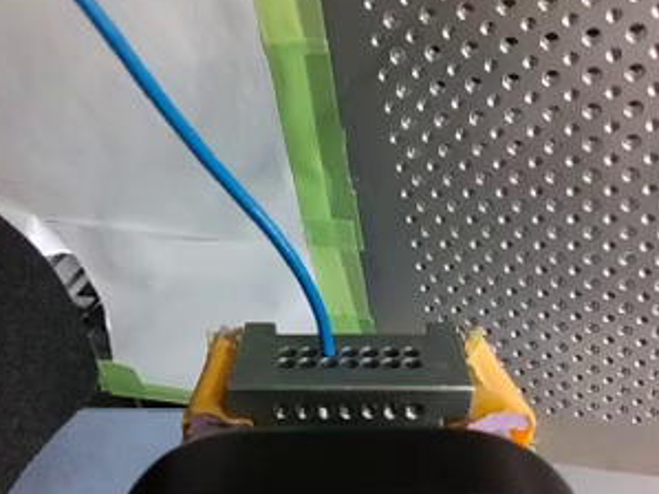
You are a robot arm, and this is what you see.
- Is the metal connector located at (351, 384) more than 67 mm from where the picture was taken?
[a] Yes [b] No
- [a] Yes
- Checking: how far is pixel (366, 188) from my camera right now?
[a] 46 mm [b] 97 mm [c] 205 mm [d] 436 mm
- [d] 436 mm
- What's the distance to pixel (538, 223) from the camera position?
[a] 285 mm [b] 409 mm
- [b] 409 mm
- between pixel (71, 122) and pixel (472, 31) which is further from camera
[a] pixel (71, 122) [b] pixel (472, 31)
- [a] pixel (71, 122)
- Can you tell how far pixel (212, 384) is from the camera?
[a] 409 mm [b] 215 mm [c] 778 mm [d] 113 mm
- [d] 113 mm
- Any idea how far pixel (366, 188) is from the metal connector located at (351, 384)?
[a] 336 mm [b] 514 mm
- [a] 336 mm
- How far is pixel (633, 54) to pixel (71, 122)?
[a] 97 mm [b] 245 mm [c] 154 mm [d] 390 mm
- [d] 390 mm
